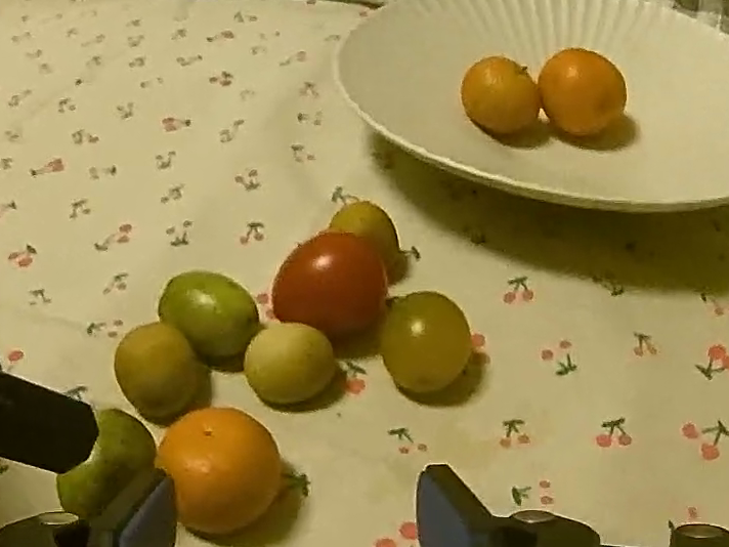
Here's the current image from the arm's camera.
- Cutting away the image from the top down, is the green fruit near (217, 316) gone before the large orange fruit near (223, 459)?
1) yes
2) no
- 1
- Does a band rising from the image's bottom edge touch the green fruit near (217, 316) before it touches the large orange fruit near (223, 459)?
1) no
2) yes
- 1
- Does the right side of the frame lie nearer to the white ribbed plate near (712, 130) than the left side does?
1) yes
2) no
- 1
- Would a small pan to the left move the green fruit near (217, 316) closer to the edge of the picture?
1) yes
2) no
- 2
